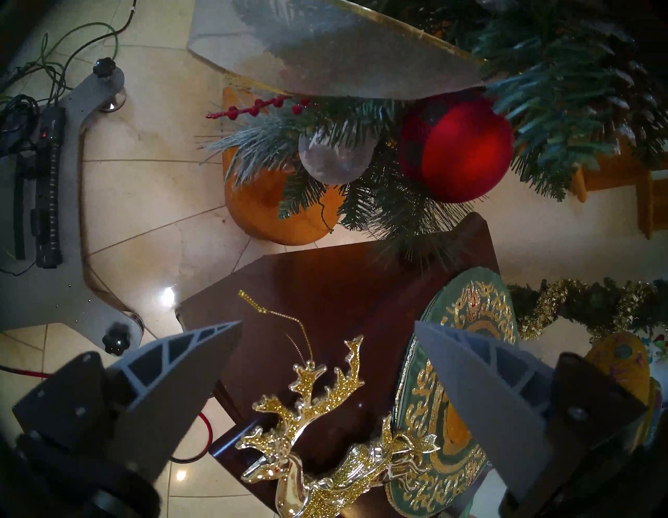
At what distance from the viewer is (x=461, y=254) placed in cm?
23.1

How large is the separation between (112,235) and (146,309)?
21.5cm

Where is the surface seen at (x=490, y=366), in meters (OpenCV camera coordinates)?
(0.046, 0.031, 0.066)

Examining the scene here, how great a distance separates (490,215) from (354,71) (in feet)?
2.79

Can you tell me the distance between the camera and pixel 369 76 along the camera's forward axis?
0.407 feet

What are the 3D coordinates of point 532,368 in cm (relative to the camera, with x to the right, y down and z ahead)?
(5.6, 3.1, 6.1)

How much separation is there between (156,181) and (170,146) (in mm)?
114

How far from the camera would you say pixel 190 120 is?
716 mm

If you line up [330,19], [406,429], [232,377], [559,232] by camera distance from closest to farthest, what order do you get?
[330,19] → [406,429] → [232,377] → [559,232]

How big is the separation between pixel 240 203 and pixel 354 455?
0.63 metres

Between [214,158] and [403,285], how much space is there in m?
0.77

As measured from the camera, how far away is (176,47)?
0.68 m

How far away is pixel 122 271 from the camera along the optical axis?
2.000 ft

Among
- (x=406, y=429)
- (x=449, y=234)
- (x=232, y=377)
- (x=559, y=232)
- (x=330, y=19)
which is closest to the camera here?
(x=330, y=19)

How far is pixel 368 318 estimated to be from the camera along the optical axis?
183mm

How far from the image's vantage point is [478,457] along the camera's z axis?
0.798 ft

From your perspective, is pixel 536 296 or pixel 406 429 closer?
pixel 406 429

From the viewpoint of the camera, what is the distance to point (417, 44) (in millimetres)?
98

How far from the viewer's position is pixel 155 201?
0.66m

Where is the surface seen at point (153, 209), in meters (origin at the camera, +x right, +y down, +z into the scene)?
(-0.490, -0.129, 0.658)

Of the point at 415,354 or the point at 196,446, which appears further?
the point at 196,446

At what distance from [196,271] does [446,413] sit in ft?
2.35

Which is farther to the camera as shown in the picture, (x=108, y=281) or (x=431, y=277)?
(x=108, y=281)
